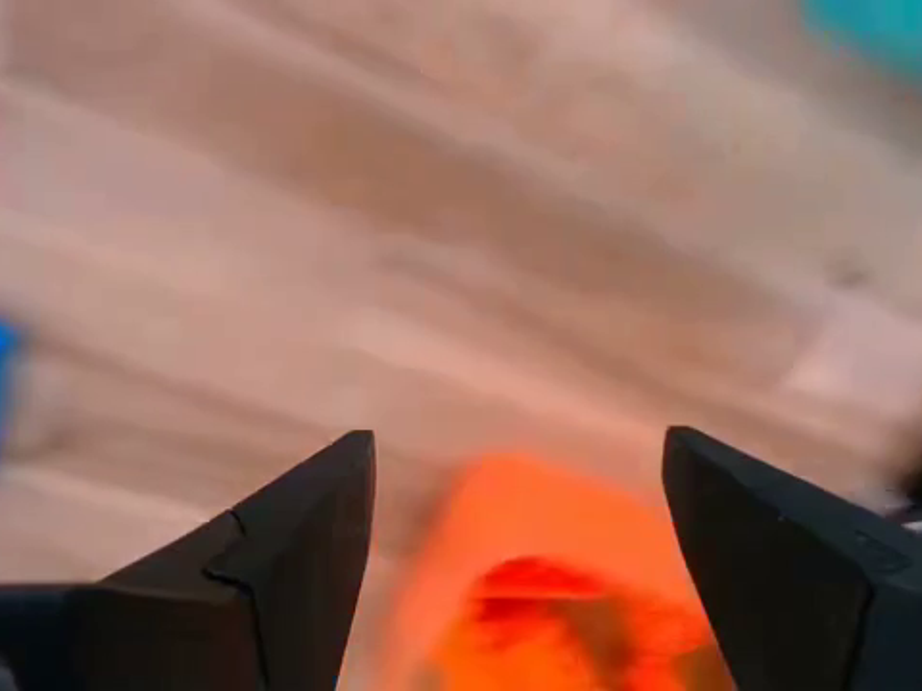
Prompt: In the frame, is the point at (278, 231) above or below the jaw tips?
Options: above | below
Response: above

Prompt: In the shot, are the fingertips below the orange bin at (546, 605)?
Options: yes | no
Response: no

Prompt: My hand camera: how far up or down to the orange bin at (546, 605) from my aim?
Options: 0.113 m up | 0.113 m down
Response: 0.113 m down

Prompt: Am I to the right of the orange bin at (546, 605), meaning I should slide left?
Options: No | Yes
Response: No

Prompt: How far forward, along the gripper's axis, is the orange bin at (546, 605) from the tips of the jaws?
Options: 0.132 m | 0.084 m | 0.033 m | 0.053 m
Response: 0.084 m

